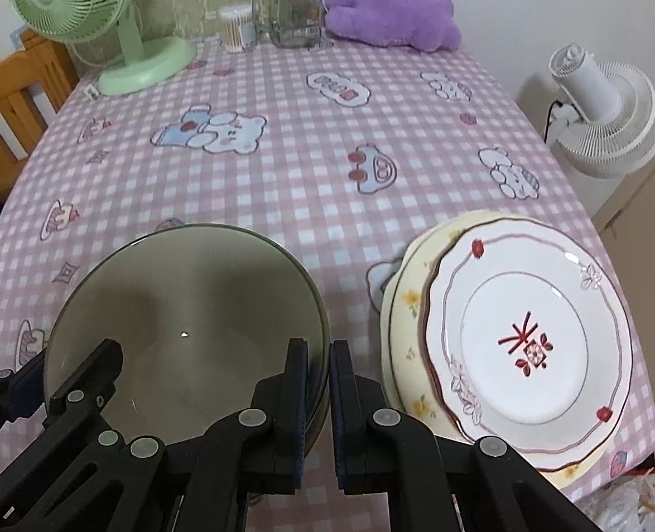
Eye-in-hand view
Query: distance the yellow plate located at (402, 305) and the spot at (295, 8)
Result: Estimated: 45.1 centimeters.
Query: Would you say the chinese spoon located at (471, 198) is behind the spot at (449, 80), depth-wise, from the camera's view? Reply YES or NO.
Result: I don't see the chinese spoon anywhere in the frame.
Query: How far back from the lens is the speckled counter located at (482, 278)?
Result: There isn't a speckled counter in this view.
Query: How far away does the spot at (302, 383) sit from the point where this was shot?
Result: The camera is 9.5 centimeters from the spot at (302, 383).
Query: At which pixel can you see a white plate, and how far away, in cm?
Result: (525, 339), 21.2 centimeters
